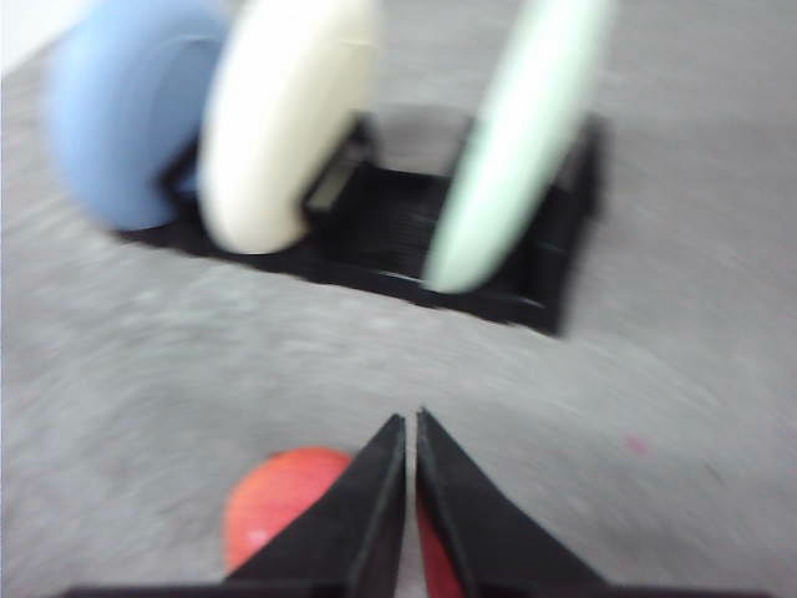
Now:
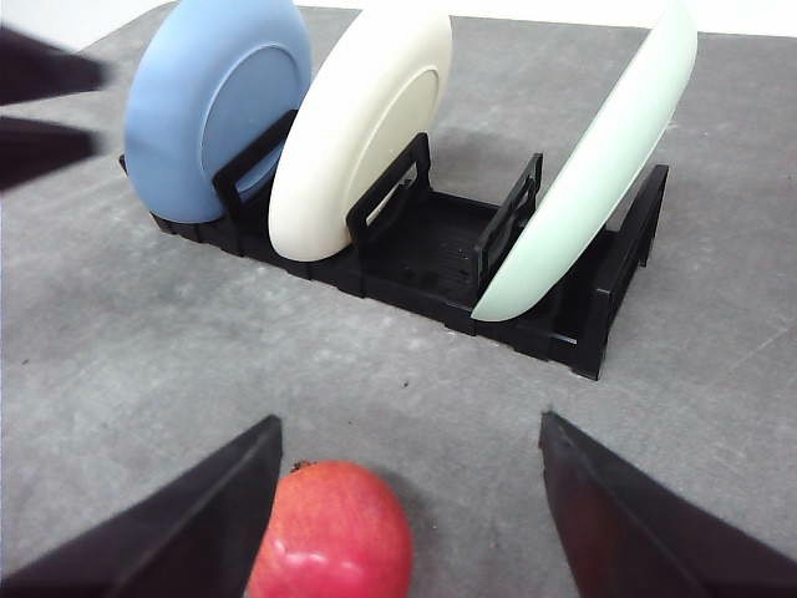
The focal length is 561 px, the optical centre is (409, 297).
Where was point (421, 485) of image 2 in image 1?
hidden
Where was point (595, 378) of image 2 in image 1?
[559, 336]
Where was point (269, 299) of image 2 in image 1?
[232, 296]
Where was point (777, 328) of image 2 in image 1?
[730, 266]
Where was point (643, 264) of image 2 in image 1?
[594, 219]
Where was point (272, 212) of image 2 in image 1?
[218, 208]
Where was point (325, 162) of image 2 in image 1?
[264, 152]
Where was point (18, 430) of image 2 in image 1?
out of view
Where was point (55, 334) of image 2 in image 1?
[20, 357]
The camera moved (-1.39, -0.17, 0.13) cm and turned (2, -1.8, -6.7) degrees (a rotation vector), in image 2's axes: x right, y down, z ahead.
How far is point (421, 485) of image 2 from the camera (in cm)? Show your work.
Same point in image 1: hidden, so can't triangulate
Depth ~ 31.8 cm
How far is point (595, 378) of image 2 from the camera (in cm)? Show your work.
Same point in image 1: (559, 336)
Lens distortion: small
With the camera's turn undone = (559, 336) rotated by (-2, 1.8, 6.7) degrees = (572, 375)
Parallax in x = 572 - 595 = -23 px
Pixels from centre = 572 - 409 = 163 px
Depth = (focal length * move right - pixels from centre * move ahead) / parallax = (561 * (-1.39) - 163 * 0.13) / (-23) = (-779.79 - 21.19) / (-23) = -800.98 / (-23) = 34.8 cm
